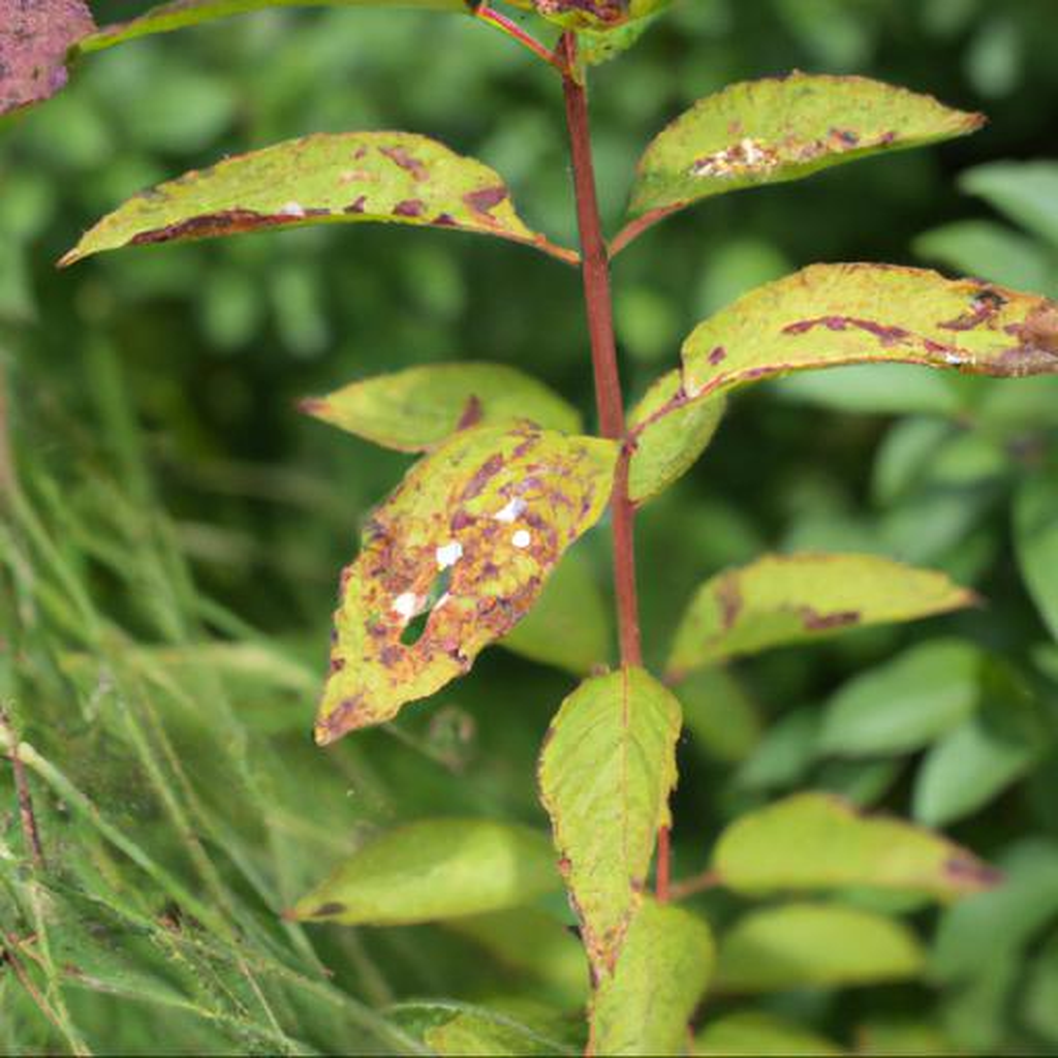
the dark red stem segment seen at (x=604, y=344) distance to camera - 14.3 inches
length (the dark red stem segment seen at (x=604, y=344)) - 4.0 inches
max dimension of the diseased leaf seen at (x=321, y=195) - 2.7 inches
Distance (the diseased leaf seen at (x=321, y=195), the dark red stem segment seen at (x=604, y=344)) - 2.0 inches
